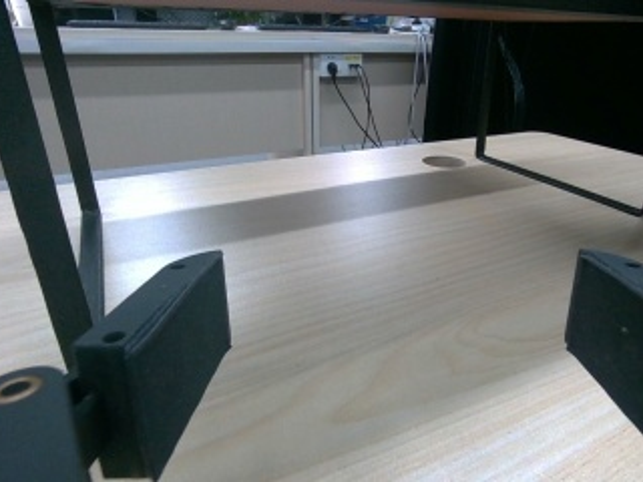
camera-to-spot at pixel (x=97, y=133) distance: 124.3 centimeters
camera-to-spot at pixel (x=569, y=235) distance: 28.9 centimeters
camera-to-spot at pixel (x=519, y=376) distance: 16.4 centimeters
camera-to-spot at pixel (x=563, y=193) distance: 37.5 centimeters
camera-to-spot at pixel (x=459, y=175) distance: 42.0 centimeters
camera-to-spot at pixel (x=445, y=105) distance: 134.7 centimeters
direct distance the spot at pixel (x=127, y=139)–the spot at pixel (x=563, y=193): 120.2 centimeters
